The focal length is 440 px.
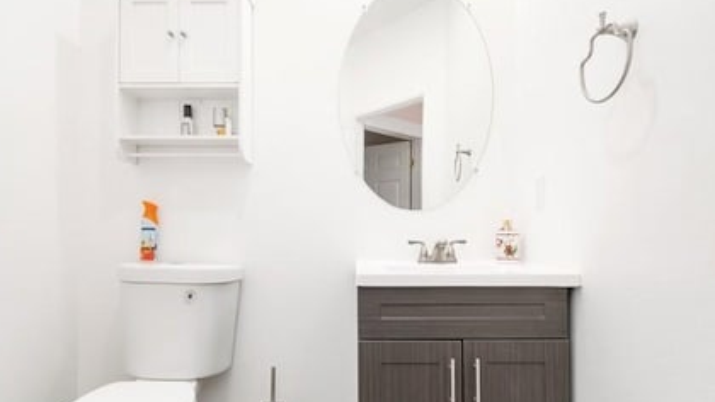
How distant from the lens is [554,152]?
1505mm

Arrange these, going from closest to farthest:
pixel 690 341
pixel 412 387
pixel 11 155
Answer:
pixel 690 341 → pixel 412 387 → pixel 11 155

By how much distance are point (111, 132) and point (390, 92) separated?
114 cm

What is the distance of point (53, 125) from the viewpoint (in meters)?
1.67

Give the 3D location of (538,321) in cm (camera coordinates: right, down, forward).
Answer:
(51, 34, 123)

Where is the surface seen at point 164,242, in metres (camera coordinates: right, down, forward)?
(-0.79, 0.17, 1.78)

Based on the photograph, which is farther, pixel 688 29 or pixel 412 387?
pixel 412 387

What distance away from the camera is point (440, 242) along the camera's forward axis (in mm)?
1691

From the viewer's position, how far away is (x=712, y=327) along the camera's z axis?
2.54 ft

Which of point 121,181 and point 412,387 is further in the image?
point 121,181

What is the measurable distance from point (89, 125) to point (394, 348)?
151 centimetres

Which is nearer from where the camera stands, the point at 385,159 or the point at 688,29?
the point at 688,29

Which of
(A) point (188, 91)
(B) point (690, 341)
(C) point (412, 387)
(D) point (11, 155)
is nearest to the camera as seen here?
(B) point (690, 341)

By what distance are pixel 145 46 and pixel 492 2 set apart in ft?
4.49

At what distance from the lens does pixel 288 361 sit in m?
1.74

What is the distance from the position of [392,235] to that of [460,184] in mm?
348

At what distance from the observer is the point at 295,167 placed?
1.80m

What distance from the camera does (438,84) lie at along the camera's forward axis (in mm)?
1837

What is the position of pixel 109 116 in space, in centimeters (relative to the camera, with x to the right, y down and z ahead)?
(-101, -34, 182)

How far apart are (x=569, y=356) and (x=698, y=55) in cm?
80

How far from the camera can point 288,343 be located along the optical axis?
175cm

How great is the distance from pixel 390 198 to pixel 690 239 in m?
1.08

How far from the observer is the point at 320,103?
1.83m
